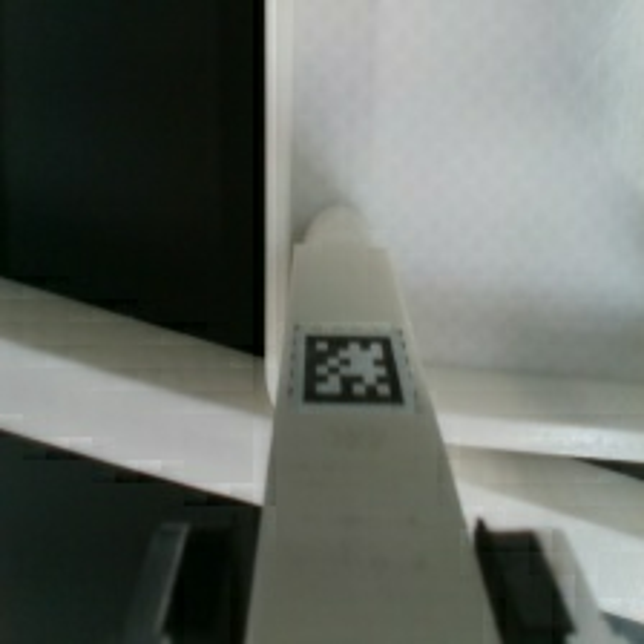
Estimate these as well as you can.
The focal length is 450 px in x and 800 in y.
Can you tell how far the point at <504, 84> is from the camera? around 16.6 cm
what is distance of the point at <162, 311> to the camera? around 18.5 cm
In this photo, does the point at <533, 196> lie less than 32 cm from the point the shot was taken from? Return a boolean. true
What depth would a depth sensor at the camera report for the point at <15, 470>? around 20.0 cm
